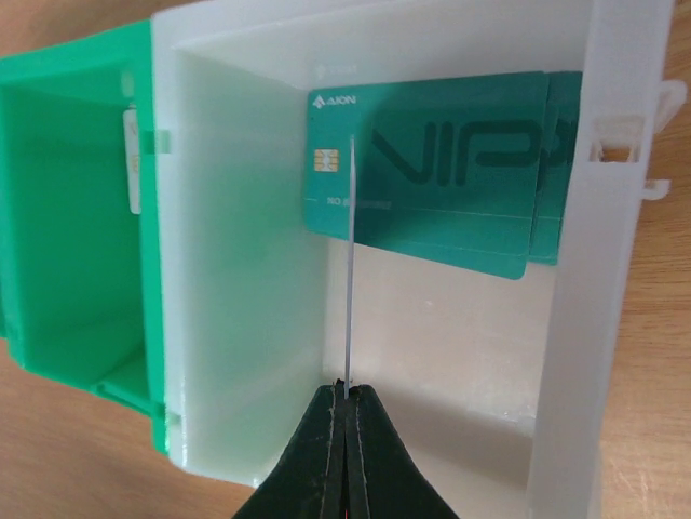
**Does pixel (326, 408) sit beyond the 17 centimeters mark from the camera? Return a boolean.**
false

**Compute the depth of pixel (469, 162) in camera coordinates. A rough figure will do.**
roughly 13 centimeters

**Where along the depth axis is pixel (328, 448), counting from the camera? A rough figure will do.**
roughly 7 centimeters

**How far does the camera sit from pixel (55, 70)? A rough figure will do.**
roughly 15 centimeters

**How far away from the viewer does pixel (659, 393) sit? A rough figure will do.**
roughly 13 centimeters

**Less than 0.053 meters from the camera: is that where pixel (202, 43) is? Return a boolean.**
false

